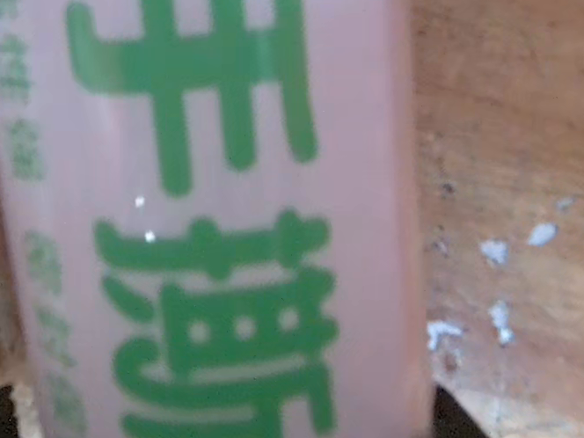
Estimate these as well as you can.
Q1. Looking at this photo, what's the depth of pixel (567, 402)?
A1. 5.0 in

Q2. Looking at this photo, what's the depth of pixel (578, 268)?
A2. 4.6 in

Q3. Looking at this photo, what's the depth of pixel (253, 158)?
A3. 1.9 in

